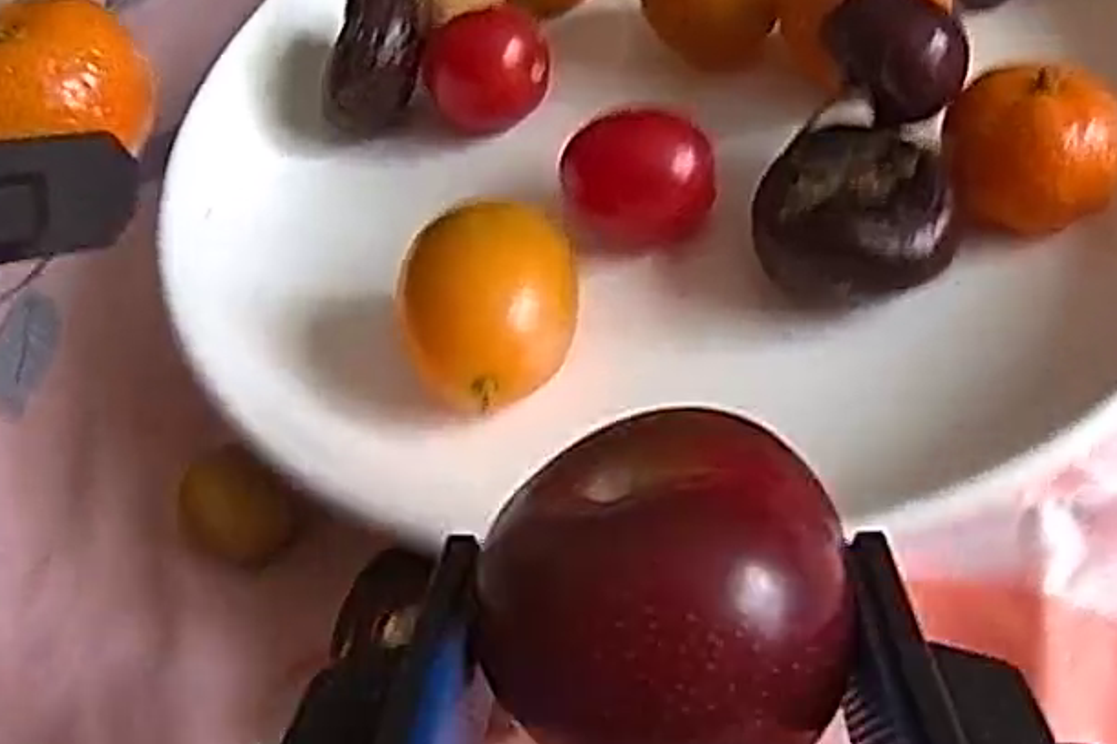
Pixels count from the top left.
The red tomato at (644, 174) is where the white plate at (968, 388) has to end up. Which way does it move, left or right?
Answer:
left
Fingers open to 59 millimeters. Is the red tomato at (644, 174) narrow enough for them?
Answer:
yes
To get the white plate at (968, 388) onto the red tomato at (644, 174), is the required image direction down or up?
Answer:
up
